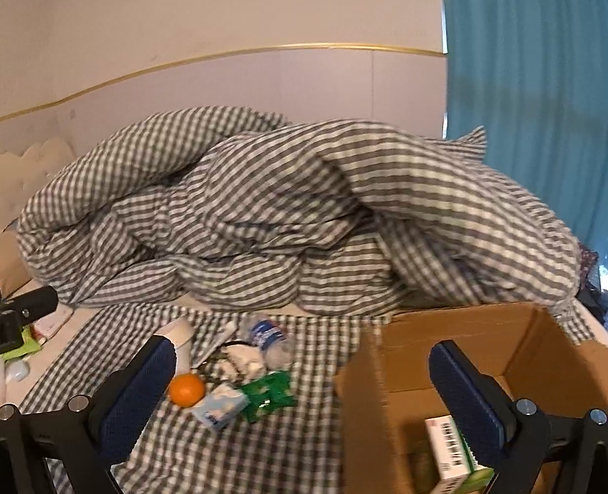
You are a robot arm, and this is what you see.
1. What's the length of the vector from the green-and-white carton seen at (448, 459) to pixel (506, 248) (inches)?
10.0 in.
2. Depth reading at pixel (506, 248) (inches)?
12.6 in.
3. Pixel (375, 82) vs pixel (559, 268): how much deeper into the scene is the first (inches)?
32.6 in.
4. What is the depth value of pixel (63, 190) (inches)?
17.5 in.
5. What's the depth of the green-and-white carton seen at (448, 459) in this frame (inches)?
8.4 in.
